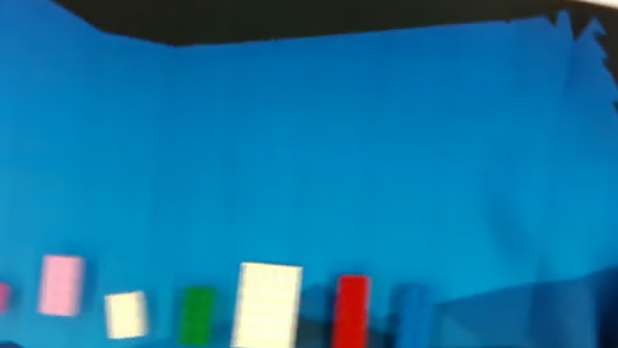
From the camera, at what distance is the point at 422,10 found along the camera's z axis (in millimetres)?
360

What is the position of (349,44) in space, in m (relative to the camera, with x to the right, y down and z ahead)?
(0.023, -0.073, 0.362)

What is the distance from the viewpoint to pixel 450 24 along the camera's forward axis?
36.0cm

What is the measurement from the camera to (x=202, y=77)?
1.194 ft

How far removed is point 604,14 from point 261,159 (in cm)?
21.0

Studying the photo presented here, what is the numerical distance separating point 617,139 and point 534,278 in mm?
91

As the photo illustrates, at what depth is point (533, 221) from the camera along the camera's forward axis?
1.165 feet

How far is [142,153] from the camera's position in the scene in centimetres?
36.4

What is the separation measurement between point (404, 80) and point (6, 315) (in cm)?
26.1

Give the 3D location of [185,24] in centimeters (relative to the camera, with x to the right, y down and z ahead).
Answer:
(-6.9, -8.4, 36.5)

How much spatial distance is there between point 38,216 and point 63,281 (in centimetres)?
4.1

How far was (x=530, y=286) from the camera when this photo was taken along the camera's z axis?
354mm

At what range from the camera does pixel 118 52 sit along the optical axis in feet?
1.201

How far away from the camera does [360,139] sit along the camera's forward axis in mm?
360

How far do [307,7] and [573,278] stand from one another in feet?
0.707

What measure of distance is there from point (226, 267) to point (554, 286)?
187mm

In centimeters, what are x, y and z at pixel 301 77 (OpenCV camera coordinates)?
(-0.4, -5.4, 36.2)

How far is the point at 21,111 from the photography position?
1.204 ft
